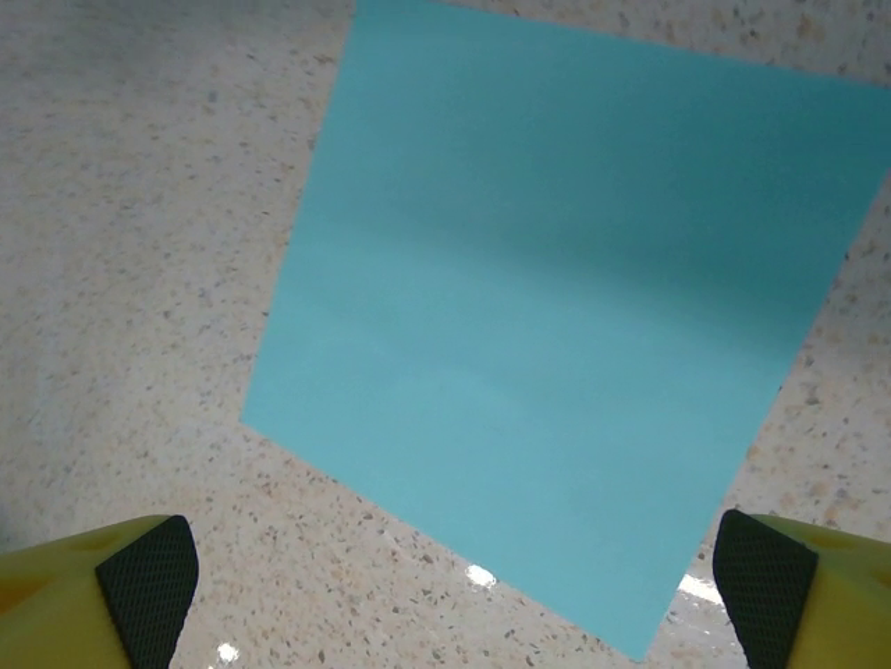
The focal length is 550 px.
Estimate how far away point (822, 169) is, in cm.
15.4
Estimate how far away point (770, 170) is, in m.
0.159
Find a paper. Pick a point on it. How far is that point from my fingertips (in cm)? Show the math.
Where the fingertips would meet: pixel (455, 542), depth: about 9.3 cm
Paper: pixel (571, 240), depth: about 18.5 cm
Forward = object depth - fingertip depth = 18.5 - 9.3 = 9.2 cm
Right of the fingertips: about 4.1 cm
Down from the fingertips: about -6.8 cm
Straight-line distance = sqrt(forward^2 + right^2 + down^2) = sqrt(9.2^2 + 4.1^2 + (-6.8)^2) = 12.2 cm
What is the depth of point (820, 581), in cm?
6.8
